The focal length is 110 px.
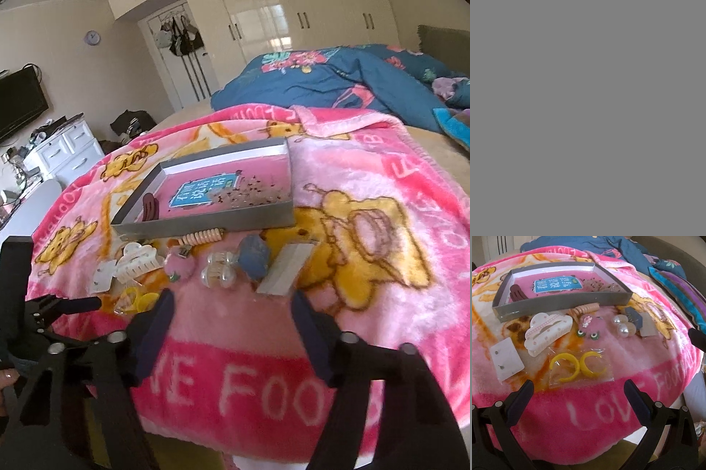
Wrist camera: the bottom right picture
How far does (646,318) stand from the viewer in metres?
0.221

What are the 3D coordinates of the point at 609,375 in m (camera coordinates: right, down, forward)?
(0.028, 0.031, 0.148)

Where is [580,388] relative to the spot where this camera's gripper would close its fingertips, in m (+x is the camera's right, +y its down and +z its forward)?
(0.003, 0.012, 0.003)

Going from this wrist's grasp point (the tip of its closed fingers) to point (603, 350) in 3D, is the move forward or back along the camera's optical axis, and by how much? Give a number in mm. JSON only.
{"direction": "forward", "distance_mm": 37}

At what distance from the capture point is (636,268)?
503mm

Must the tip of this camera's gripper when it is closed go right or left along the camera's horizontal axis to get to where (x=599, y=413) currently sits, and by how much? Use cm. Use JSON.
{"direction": "right", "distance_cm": 2.8}

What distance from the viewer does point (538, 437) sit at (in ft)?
0.303

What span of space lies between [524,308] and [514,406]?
164 mm

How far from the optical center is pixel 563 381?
133 millimetres

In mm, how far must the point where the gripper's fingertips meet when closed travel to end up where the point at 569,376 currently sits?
12

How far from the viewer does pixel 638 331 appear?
0.681 ft

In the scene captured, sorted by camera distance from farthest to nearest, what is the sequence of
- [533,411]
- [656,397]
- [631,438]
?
[656,397] > [631,438] > [533,411]

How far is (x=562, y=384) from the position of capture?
5.13 inches

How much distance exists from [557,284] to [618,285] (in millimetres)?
165

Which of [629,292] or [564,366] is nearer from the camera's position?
[564,366]

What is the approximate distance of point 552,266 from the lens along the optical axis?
0.271 metres

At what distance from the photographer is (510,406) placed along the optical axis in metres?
0.057

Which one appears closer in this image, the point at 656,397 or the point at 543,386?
the point at 543,386

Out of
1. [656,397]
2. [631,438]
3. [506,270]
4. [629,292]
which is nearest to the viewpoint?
[631,438]

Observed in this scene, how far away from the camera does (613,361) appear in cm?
16.0

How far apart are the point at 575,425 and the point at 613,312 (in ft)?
0.731

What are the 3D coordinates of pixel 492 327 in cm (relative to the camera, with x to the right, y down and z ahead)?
(-18.1, -4.9, 14.6)

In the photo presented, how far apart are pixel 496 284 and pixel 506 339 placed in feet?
0.923

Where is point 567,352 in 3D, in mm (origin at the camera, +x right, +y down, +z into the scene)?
(-30, -1, 155)

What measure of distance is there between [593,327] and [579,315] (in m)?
0.044

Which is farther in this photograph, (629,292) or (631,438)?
(629,292)

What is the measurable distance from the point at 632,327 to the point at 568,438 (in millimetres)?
188
